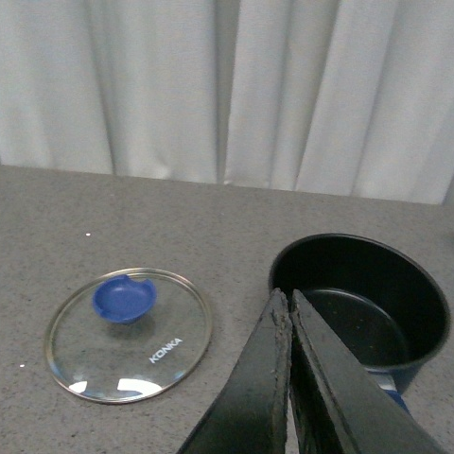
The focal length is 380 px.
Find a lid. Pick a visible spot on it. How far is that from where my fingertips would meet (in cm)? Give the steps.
Where the fingertips would meet: pixel (284, 301), depth ≈ 10.2 cm
Lid: pixel (130, 333), depth ≈ 39.9 cm
Forward = object depth − fingertip depth = 39.9 − 10.2 = 29.7 cm
Right of the fingertips ≈ -13.4 cm
Down from the fingertips ≈ 8.8 cm
Total distance = √(forward² + right² + down²) = √(29.7² + (-13.4)² + 8.8²) = 33.8 cm
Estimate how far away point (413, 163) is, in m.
0.63
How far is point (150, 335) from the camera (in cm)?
40.1
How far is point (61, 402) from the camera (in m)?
0.34
